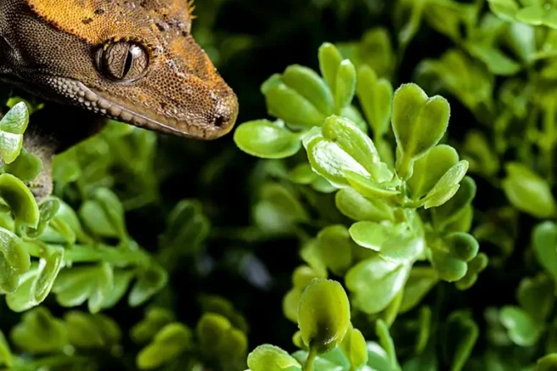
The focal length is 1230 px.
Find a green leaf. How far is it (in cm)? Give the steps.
Location: (417, 124)
Endpoints: (407, 177), (422, 90)
Size in pixels = √((422 - 407)² + (177 - 90)²) = 88 px
Physical size ≈ 1.1 cm
Distance from the camera = focal length × physical size / size in pixels = 1230 × 1.1 / 88 = 15.4 cm
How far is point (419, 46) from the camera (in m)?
0.228
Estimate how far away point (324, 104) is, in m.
0.169
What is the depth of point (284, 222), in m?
0.199
